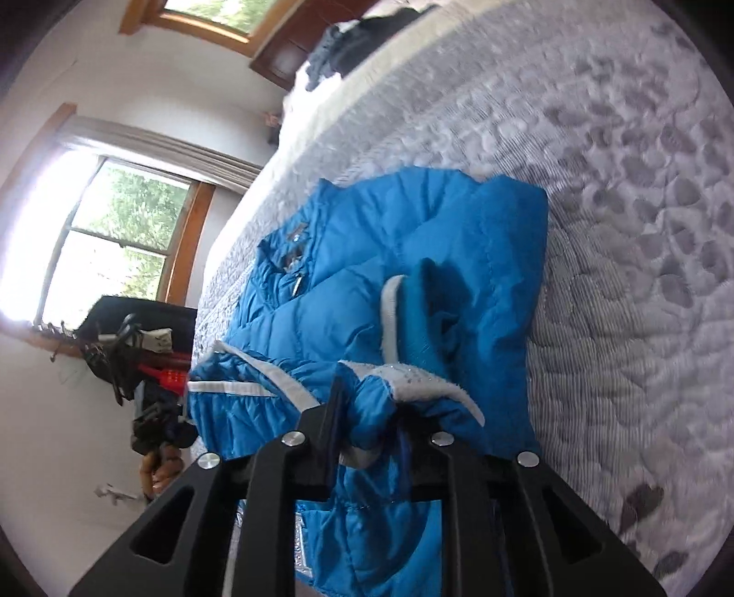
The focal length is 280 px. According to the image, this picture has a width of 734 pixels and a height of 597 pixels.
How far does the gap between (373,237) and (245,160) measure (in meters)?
2.507

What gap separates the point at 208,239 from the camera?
1.753 meters

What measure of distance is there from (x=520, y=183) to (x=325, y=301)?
0.140m

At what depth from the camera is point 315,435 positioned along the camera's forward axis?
0.269 ft

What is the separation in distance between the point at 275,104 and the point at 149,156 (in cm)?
147.2

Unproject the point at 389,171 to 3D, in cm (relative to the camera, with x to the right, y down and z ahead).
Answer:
(2.1, -13.0, 23.8)

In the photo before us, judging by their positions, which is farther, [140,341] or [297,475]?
[140,341]

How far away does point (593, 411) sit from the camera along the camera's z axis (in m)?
0.094

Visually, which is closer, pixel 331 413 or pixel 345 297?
pixel 331 413

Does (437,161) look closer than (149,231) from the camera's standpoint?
Yes

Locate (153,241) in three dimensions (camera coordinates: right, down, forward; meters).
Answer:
(-1.538, -0.499, 1.537)

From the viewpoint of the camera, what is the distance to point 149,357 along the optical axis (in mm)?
1112

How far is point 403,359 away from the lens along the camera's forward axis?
5.16 inches

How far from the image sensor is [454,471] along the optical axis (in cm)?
6.2

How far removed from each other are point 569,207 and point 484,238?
64mm

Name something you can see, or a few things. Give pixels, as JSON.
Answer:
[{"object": "quilted bed", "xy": [619, 183]}]

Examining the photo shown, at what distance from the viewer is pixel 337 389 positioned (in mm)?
106

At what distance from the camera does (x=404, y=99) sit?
0.797 ft
